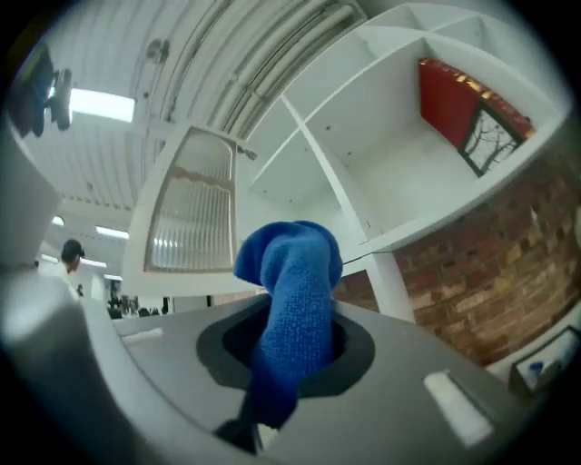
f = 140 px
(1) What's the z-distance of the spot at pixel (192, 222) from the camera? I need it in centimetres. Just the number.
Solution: 30.4
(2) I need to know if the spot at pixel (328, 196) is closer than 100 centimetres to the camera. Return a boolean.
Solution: true
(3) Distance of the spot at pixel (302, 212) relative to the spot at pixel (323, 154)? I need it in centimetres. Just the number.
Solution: 34.6
